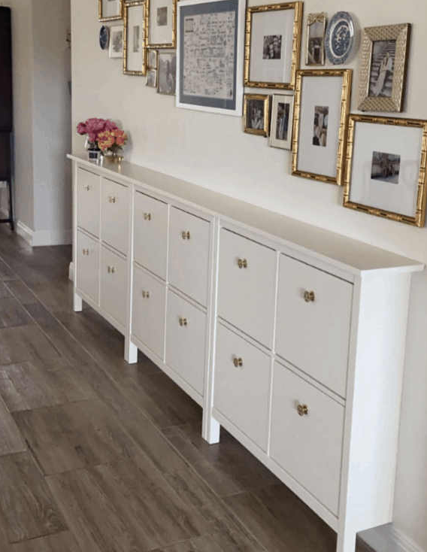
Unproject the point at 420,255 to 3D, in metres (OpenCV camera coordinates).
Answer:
(0.60, -0.06, 2.13)

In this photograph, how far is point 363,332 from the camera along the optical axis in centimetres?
203

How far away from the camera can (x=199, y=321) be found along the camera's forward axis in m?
2.97

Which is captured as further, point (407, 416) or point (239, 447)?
point (239, 447)

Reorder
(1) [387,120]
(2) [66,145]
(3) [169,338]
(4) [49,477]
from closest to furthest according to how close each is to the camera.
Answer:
(1) [387,120]
(4) [49,477]
(3) [169,338]
(2) [66,145]

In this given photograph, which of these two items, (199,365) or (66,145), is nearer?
(199,365)

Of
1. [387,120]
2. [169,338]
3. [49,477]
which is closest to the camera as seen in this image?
[387,120]

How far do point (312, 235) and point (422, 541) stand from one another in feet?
3.22

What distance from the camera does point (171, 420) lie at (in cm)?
315

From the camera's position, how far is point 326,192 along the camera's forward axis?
2548 mm

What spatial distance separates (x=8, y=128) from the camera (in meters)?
6.57

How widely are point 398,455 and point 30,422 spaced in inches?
61.5

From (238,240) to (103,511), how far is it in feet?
3.34

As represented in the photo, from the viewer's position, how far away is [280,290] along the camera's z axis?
7.77 feet

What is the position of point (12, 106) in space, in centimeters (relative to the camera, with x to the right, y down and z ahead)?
(-178, -150, 659)

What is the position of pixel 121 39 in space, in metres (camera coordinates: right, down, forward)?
(-0.51, -1.32, 4.14)

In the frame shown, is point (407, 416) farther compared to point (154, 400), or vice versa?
point (154, 400)

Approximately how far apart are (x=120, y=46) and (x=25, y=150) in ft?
7.79

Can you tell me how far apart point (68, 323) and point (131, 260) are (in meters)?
0.88

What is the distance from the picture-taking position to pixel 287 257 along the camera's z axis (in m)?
2.32

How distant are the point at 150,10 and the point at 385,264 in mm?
2246

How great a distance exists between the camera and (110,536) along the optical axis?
2341 mm

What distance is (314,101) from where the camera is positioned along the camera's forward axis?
8.30 ft
